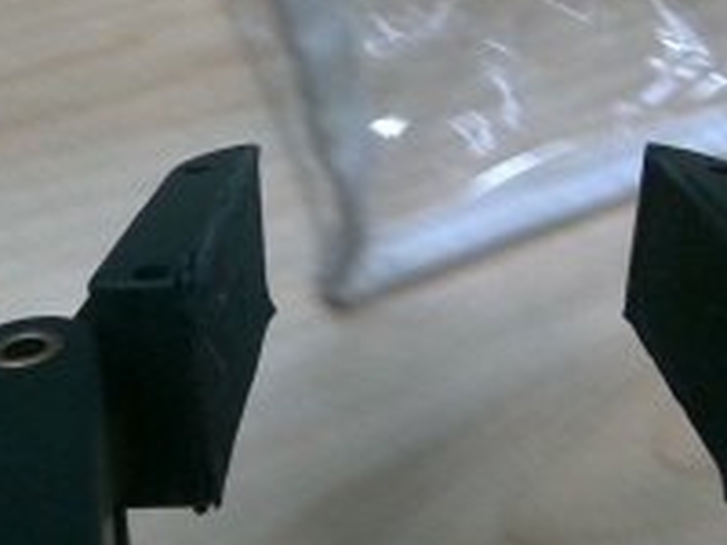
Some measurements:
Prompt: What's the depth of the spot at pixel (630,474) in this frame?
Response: 5.2 inches

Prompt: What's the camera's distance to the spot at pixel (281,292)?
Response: 5.8 inches

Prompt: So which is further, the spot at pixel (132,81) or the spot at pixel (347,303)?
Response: the spot at pixel (132,81)

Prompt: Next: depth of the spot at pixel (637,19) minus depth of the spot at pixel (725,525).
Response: 2.2 inches

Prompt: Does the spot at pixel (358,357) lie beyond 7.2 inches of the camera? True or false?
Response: false

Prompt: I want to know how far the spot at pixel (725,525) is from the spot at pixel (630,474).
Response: 0.7 inches

